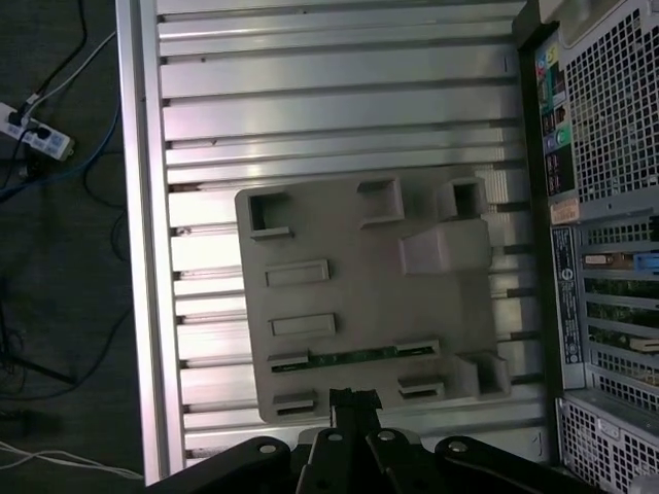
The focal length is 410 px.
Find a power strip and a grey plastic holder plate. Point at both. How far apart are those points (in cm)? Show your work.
Power strip: at (58, 146), depth ≈ 117.4 cm
Grey plastic holder plate: at (340, 318), depth ≈ 35.9 cm
Gap across the image ≈ 87.6 cm
Depth gap = 117.4 − 35.9 = 81.5 cm
Straight-line distance = √(gap across the image² + depth gap²) = √(87.6² + 81.5²) = 119.6 cm
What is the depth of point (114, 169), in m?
1.20
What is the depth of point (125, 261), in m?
1.18
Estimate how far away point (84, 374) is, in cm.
117.1
